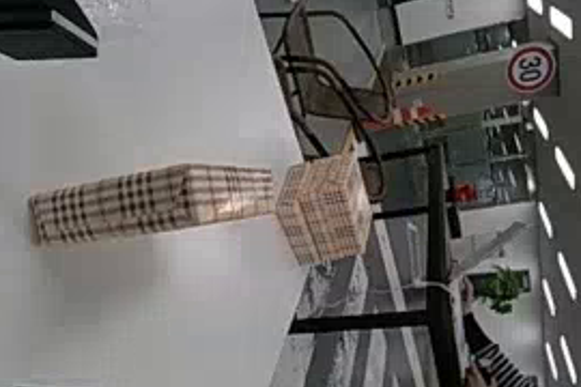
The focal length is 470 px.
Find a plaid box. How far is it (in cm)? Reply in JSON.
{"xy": [188, 196], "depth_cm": 22.5}
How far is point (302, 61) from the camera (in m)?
1.849
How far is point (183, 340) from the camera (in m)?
0.373
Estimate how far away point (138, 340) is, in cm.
32.5
